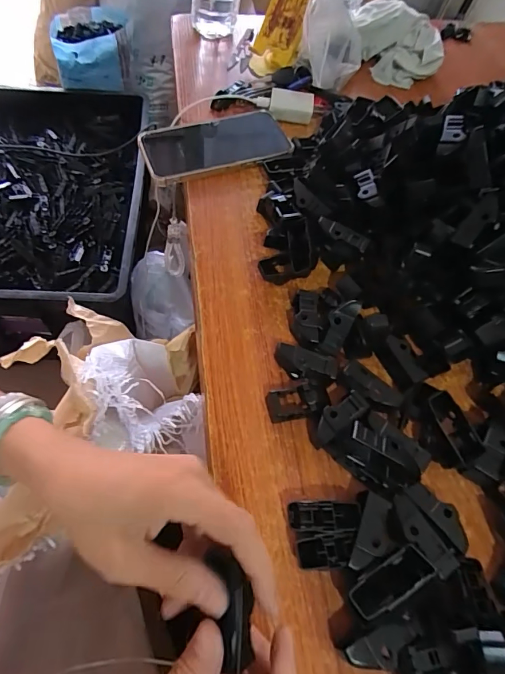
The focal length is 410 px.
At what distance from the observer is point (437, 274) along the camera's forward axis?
0.361 m

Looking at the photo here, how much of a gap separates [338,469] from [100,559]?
18.1 centimetres

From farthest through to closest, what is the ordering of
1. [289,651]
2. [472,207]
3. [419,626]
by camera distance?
[472,207] > [419,626] > [289,651]

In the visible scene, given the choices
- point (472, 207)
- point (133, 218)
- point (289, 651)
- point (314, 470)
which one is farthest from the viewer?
point (133, 218)

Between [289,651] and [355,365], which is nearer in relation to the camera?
[289,651]

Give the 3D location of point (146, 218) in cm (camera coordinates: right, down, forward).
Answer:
(-27.9, -31.0, 99.1)

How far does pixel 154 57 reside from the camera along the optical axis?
0.973 metres

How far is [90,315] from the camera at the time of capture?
1.254 feet

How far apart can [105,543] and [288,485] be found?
0.473ft

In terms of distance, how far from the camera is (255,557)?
0.206 metres

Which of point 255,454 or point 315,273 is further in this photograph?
point 315,273

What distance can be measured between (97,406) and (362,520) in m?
0.196

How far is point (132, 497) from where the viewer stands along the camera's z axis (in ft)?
0.675

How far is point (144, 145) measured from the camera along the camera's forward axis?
16.34 inches

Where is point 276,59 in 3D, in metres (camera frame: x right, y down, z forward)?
(0.029, -0.374, 0.515)

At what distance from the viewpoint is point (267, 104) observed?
47.7cm

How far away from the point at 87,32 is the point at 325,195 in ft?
2.744

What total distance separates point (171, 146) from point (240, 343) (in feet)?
0.786

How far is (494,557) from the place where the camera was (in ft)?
1.050

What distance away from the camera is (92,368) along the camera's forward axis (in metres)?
0.301

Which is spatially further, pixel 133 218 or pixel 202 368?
pixel 133 218

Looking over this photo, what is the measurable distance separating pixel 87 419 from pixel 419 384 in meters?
0.254

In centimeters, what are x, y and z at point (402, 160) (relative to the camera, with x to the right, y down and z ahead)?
(12.7, -15.7, 36.3)
